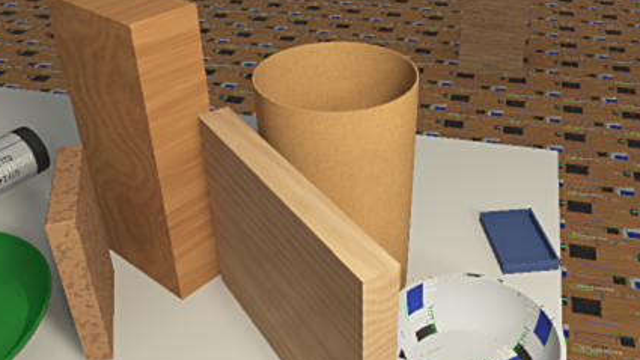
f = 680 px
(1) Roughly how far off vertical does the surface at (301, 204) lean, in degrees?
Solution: 90
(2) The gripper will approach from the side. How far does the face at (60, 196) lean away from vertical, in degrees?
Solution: 90
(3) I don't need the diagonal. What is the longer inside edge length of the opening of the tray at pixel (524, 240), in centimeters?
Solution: 6.9
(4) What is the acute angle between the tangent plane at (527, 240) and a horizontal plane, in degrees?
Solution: 0
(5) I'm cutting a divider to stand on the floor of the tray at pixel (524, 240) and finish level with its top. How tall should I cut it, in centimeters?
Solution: 0.8
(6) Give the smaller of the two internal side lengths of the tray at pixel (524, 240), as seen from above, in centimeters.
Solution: 4.4
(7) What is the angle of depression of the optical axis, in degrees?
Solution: 34
